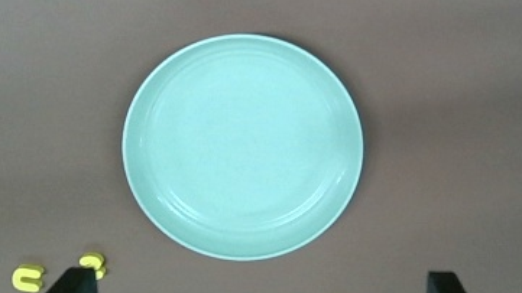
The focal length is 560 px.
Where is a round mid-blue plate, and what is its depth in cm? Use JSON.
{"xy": [245, 149], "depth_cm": 48.4}
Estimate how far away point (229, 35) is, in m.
0.44
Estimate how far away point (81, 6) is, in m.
0.46
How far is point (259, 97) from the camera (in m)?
0.47
